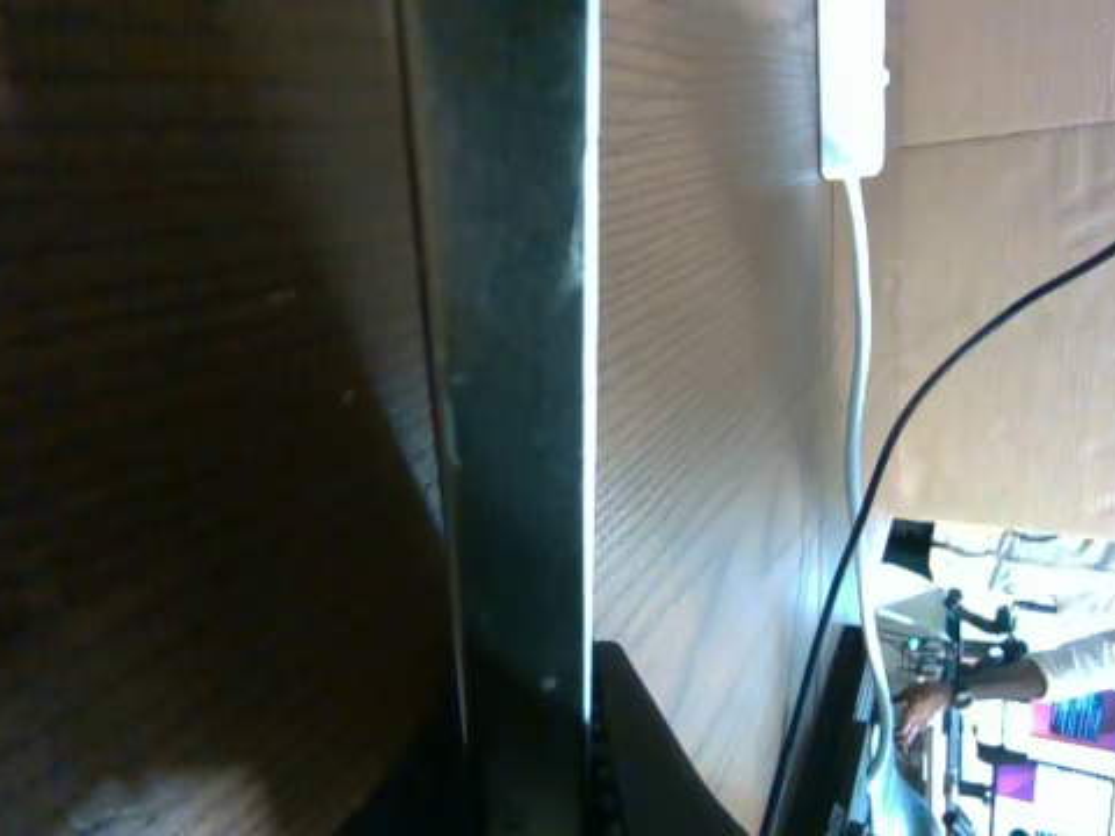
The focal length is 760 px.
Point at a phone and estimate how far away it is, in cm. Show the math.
Position in the image: (516, 349)
Opposite edges: (454, 417), (593, 417)
Size in the image = 593 - 454 = 139 px
Real size ≈ 1.1 cm
Depth = focal length · real size / size in the image = 760 · 1.1 / 139 = 6.0 cm
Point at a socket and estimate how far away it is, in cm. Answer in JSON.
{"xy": [851, 94], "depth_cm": 38.4}
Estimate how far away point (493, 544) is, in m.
0.062
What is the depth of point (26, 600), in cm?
7.1
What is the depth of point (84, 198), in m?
0.074
